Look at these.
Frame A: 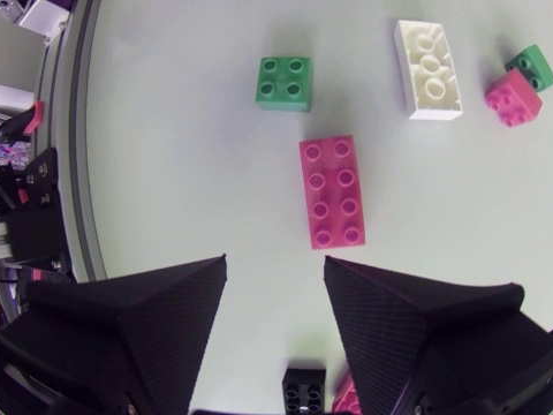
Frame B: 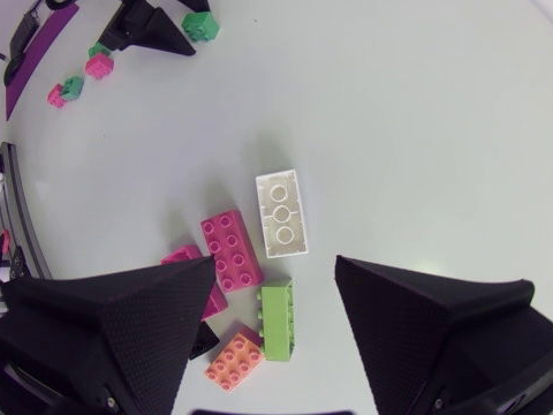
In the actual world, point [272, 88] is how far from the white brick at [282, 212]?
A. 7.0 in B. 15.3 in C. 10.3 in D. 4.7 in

D

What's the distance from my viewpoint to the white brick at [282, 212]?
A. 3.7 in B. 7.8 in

B

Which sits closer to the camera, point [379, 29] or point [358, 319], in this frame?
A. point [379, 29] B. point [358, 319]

B

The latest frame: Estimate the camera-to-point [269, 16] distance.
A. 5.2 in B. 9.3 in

B

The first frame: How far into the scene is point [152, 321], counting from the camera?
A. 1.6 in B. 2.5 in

B

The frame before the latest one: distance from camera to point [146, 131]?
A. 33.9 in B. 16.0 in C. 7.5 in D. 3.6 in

C

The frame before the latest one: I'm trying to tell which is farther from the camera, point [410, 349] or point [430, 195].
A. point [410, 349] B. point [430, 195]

B

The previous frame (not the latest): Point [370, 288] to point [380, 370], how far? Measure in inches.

1.2 in

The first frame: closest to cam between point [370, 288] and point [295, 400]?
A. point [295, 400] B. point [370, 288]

B

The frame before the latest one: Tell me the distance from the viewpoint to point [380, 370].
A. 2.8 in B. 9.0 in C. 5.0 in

A

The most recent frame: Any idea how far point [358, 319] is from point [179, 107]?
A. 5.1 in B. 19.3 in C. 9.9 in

C

